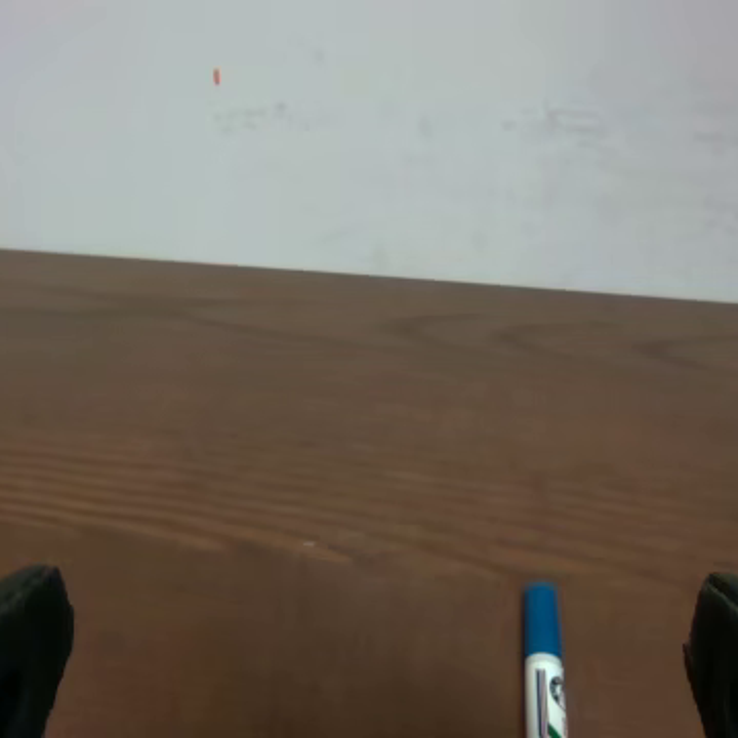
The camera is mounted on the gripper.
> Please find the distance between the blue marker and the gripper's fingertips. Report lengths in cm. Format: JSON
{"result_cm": 19.6}
